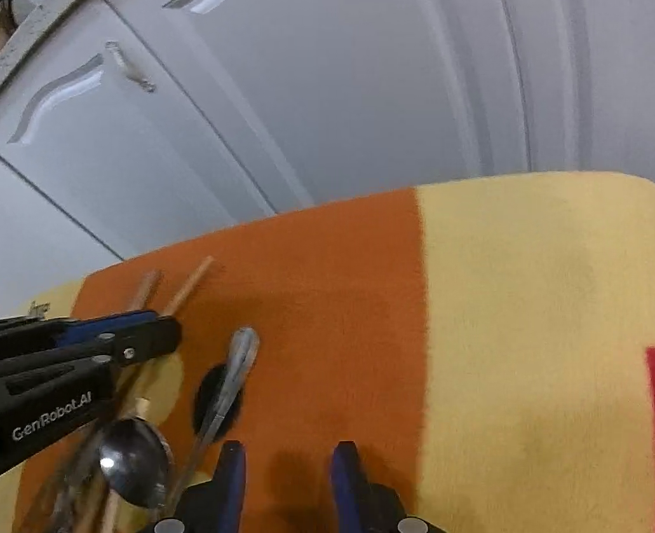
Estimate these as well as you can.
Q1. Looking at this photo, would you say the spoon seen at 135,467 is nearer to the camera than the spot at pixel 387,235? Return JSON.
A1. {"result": true}

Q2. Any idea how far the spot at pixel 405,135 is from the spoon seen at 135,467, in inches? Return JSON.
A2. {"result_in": 21.1}

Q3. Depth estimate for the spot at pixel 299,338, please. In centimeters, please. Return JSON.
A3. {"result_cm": 16.2}

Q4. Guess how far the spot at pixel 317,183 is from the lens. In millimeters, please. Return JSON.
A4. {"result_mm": 655}

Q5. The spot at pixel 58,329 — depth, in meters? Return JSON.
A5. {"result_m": 0.154}

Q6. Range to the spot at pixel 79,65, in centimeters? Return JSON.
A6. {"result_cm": 45.8}

